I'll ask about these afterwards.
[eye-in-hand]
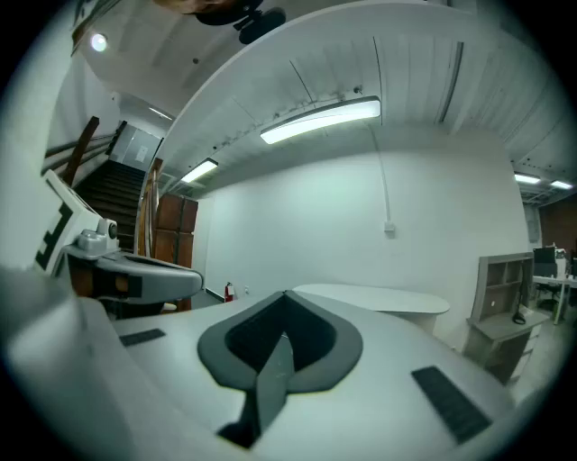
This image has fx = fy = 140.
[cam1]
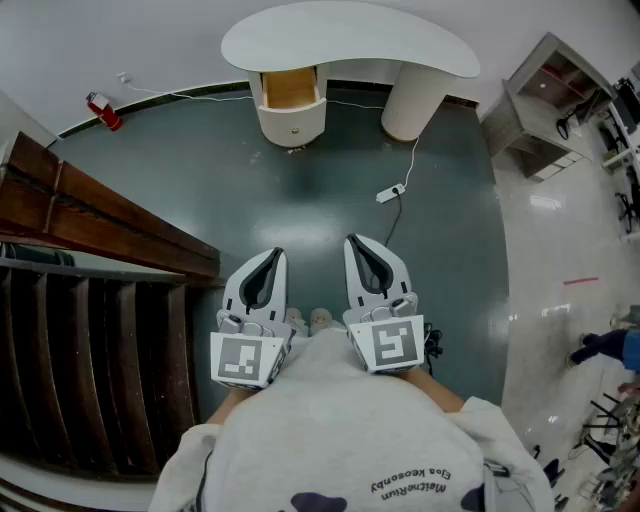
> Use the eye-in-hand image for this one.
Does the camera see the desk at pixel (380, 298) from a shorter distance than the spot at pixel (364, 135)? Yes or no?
Yes.
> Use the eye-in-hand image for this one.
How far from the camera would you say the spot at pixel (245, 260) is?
Roughly 199 centimeters.
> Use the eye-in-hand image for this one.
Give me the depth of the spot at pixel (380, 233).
Roughly 114 centimeters.
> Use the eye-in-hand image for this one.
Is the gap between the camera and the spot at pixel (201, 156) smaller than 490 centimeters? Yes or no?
Yes.
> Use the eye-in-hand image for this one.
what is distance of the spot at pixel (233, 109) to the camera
Roughly 118 centimeters.
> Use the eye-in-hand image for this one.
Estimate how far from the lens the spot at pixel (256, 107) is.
Roughly 119 centimeters.
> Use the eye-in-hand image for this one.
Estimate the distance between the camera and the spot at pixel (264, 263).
Roughly 180 centimeters.
